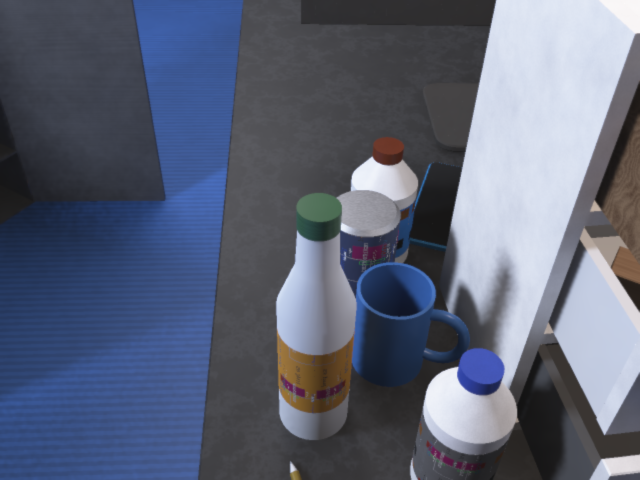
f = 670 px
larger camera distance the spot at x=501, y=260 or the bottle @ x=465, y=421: The spot at x=501, y=260.
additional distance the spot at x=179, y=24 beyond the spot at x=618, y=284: 85.8 in.
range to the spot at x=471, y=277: 24.0 in.
